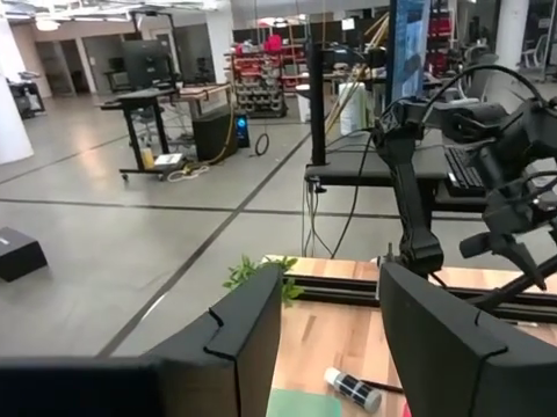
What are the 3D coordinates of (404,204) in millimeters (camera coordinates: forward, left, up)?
(760, -259, 8)

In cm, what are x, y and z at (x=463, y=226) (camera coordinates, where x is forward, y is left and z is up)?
(286.6, -145.4, -14.1)

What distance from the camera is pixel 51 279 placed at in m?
2.790

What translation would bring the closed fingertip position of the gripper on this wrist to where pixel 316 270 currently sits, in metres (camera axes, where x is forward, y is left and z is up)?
(0.864, -0.083, -0.141)

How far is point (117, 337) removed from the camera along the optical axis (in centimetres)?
214.4

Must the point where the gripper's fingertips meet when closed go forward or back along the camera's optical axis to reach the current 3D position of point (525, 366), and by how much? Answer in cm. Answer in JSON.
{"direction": "back", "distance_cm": 6.1}

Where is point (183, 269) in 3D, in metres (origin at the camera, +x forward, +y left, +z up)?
(2.740, 0.676, -0.439)

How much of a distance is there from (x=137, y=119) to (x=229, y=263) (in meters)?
3.111

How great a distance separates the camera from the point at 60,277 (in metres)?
2.810

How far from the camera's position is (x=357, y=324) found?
0.791 m

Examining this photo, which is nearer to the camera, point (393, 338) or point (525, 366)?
point (525, 366)

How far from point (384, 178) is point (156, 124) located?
4.257 m

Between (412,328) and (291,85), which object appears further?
(291,85)

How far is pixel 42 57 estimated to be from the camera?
695.0cm

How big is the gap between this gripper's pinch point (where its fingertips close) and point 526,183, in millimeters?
484

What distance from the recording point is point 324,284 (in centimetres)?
91.2

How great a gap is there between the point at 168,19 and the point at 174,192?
124.72 inches

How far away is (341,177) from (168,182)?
11.846ft

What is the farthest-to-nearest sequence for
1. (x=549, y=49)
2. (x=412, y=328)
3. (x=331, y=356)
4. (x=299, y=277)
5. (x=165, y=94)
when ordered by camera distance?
(x=549, y=49)
(x=165, y=94)
(x=299, y=277)
(x=331, y=356)
(x=412, y=328)

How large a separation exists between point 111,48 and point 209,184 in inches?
161.32

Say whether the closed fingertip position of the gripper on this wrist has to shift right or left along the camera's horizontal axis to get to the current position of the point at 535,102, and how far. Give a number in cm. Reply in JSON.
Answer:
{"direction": "right", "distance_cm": 30.4}

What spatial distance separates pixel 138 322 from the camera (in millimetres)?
2242

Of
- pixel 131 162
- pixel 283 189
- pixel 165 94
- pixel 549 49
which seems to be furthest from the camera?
pixel 549 49

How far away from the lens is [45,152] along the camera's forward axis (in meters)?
6.000

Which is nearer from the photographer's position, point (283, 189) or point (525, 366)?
point (525, 366)

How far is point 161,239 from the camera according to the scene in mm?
3222

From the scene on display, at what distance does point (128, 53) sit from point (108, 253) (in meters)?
2.648
